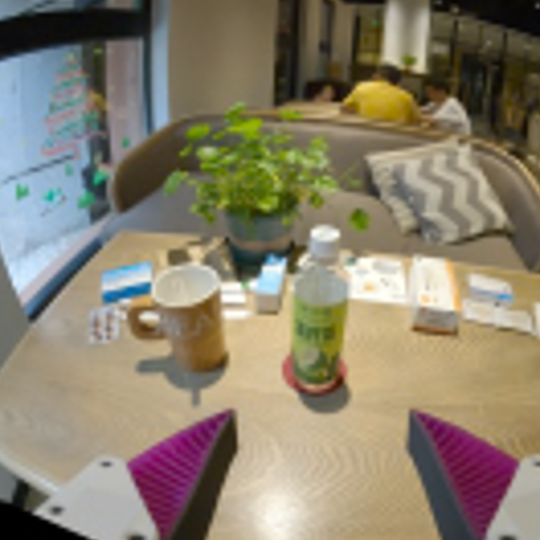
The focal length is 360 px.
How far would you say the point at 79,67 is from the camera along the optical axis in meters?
1.192

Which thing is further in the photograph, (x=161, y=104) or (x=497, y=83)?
(x=497, y=83)

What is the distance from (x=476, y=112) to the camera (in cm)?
506.0

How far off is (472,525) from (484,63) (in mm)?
6800

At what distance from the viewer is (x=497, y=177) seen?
128.2cm

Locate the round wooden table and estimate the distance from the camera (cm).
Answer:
(357, 480), 34.1 cm

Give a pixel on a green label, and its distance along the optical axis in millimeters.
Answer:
(321, 312), 378 millimeters

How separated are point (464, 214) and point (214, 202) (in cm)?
102.6

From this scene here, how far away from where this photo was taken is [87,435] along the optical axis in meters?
0.387

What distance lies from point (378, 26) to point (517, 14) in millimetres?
2483

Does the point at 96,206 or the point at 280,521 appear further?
the point at 96,206

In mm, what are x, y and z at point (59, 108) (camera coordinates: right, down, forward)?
(-903, -660, 1164)

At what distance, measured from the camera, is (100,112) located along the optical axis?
1.435 metres

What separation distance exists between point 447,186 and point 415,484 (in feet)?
3.960

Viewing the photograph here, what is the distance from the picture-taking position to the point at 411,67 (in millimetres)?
4197

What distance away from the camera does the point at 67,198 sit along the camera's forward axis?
4.459 feet

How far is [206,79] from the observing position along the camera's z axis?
209.8 centimetres

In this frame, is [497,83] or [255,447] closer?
[255,447]

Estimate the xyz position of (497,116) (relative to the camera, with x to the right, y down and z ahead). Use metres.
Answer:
(3.854, -2.776, 4.912)
